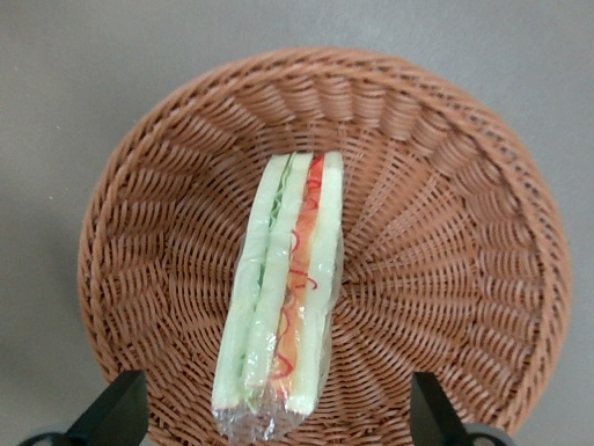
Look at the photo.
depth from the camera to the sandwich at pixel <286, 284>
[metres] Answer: 0.222
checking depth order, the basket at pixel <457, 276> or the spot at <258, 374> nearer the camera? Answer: spot at <258, 374>
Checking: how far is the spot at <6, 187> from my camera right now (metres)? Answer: 0.328
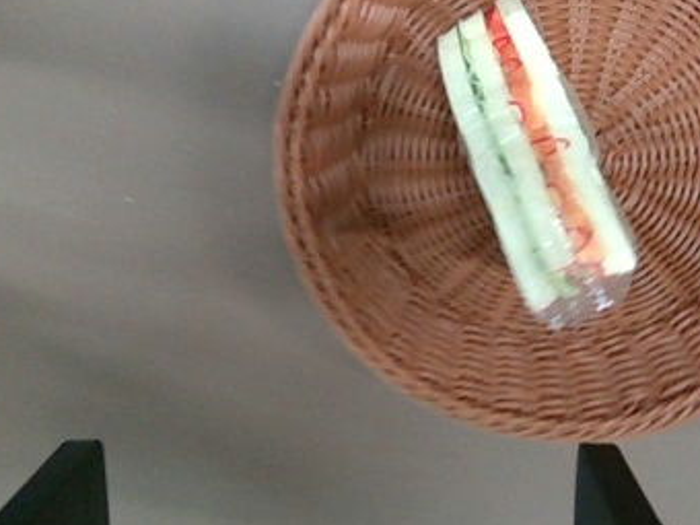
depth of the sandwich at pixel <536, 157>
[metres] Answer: 0.332
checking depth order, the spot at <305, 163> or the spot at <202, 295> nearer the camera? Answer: spot at <305, 163>
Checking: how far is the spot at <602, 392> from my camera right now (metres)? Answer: 0.430
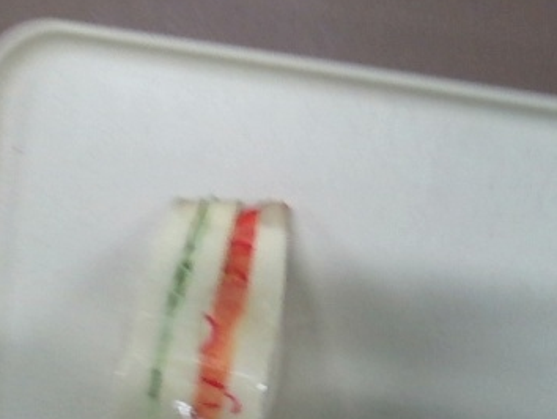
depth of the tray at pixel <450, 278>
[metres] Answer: 0.249
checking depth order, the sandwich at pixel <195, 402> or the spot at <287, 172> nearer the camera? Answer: sandwich at pixel <195, 402>
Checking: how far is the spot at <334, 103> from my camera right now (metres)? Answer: 0.245
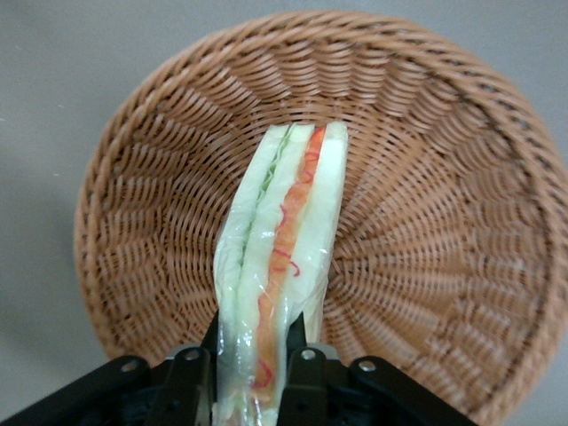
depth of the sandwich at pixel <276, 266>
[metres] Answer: 0.145
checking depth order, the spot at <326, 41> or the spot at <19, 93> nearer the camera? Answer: spot at <326, 41>
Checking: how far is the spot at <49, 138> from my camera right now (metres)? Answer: 0.251
